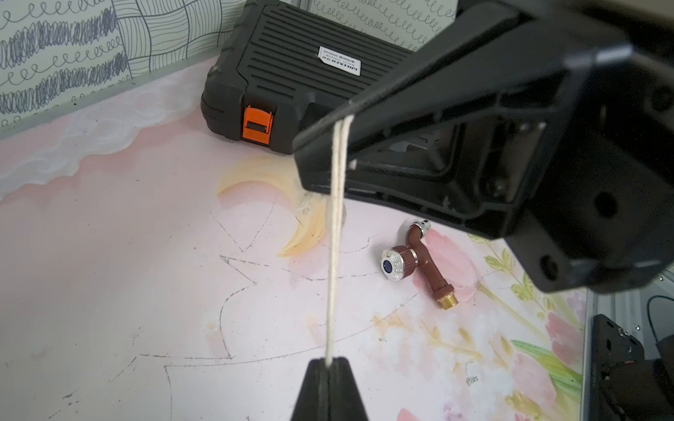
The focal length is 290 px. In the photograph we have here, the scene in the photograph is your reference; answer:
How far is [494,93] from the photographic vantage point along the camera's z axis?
0.080m

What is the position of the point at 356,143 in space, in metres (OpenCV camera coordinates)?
(0.006, -0.021, 0.096)

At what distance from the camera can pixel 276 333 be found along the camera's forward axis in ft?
0.996

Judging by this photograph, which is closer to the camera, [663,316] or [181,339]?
[181,339]

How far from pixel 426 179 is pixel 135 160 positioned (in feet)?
1.225

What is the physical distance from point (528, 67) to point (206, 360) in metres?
0.310

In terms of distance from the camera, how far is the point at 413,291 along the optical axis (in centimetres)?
38.1

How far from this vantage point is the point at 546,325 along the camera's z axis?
419 millimetres

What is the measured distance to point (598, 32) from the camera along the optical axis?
0.244 ft

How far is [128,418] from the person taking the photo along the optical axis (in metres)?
0.234

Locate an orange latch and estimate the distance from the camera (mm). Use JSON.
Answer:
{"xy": [257, 123], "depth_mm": 383}

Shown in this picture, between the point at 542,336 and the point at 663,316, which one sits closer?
the point at 542,336

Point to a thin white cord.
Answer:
(334,236)

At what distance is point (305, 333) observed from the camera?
31.2cm

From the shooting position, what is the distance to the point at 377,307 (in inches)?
13.93

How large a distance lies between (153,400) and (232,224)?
17.5cm

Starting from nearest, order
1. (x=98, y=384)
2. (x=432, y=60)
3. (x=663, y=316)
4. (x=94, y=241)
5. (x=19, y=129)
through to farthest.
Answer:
(x=432, y=60) → (x=98, y=384) → (x=94, y=241) → (x=19, y=129) → (x=663, y=316)

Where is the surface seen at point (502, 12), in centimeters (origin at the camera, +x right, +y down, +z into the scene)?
(5.0, -5.6, 9.0)

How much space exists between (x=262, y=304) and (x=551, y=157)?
28.9 centimetres
